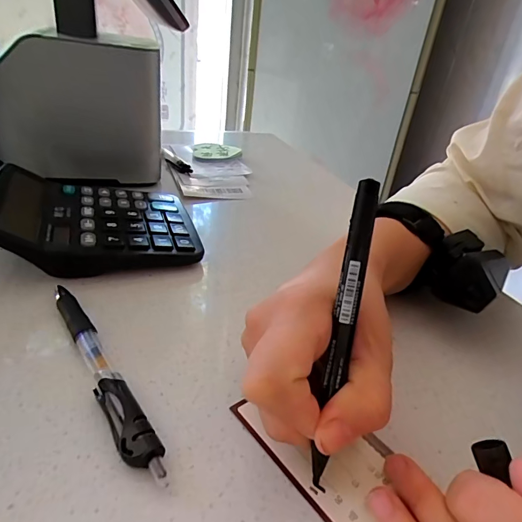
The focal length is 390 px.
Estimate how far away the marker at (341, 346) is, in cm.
16.3
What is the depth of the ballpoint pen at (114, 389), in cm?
19.9
